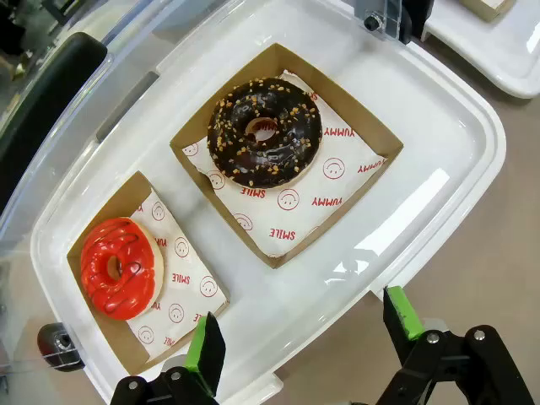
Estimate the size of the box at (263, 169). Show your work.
True span ≈ 13.7 cm
Edge pixels: (220, 213), (343, 90)
Span in pixels = √((343 − 220)² + (213 − 90)²) = 174 px
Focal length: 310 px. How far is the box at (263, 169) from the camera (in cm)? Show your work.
Distance from the camera = focal length × true span / span in pixels = 310 × 13.7 / 174 = 24.4 cm
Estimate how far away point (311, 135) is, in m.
0.22
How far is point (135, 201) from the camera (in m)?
0.27
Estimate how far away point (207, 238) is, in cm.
25.5
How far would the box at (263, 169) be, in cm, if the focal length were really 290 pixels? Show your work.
Distance from the camera = focal length × true span / span in pixels = 290 × 13.7 / 174 = 22.8 cm
